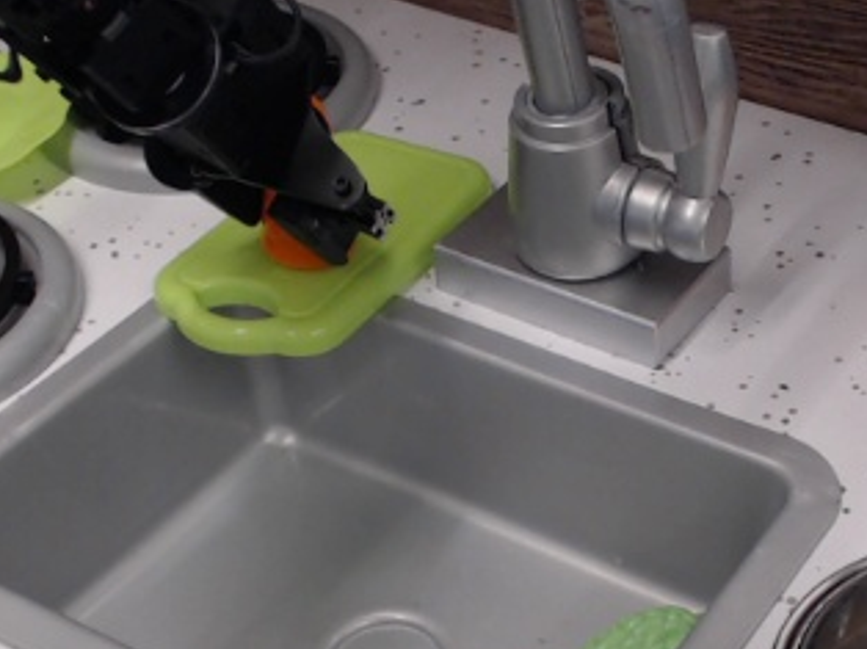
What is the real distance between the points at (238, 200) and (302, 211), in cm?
6.1
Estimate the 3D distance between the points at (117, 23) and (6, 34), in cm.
3.3
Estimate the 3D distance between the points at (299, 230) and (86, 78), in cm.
8.2
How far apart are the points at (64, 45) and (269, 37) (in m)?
0.069
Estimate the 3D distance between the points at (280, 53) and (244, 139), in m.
0.027
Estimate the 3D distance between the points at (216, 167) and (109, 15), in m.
0.074
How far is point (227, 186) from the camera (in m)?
0.561
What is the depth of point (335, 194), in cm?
50.3
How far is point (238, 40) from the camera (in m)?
0.479
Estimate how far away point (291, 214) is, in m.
0.521
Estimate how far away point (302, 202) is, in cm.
52.0
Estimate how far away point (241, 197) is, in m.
0.571
